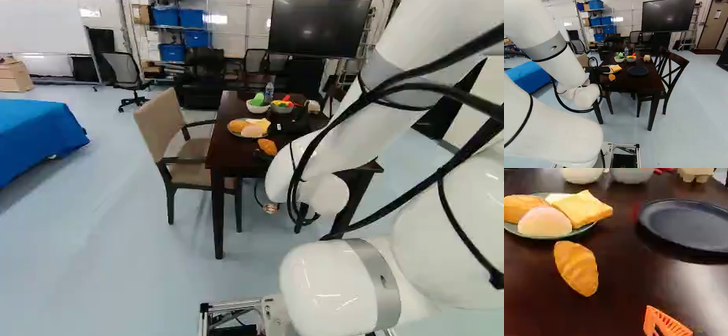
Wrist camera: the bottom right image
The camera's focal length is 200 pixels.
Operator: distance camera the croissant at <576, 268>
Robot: 31.2 centimeters.
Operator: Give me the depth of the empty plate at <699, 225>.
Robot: 56.2 centimeters.
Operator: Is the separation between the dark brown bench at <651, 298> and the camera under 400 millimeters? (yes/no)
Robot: Yes.
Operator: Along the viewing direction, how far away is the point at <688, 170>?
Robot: 82.4 centimeters.
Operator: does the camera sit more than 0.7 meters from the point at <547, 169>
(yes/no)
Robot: Yes.
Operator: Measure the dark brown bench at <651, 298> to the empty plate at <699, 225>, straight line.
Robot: 30.2 centimeters.
